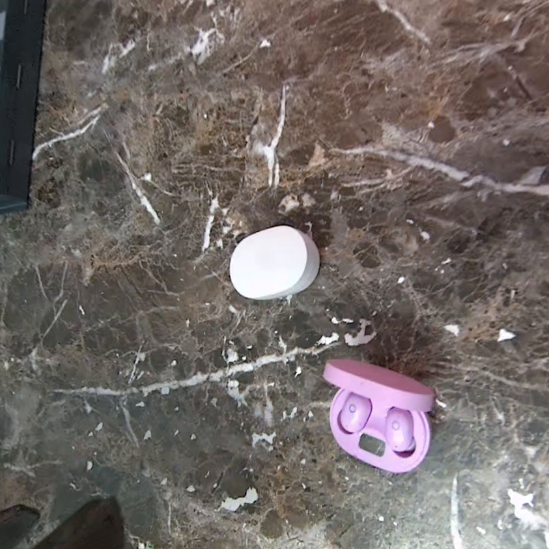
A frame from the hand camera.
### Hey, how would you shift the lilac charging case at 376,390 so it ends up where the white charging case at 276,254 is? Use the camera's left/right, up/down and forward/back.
Left: 0.057 meters, up: 0.064 meters and forward: 0.066 meters.

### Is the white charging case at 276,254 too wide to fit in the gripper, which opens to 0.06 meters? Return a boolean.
False

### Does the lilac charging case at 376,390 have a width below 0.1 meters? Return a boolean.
True

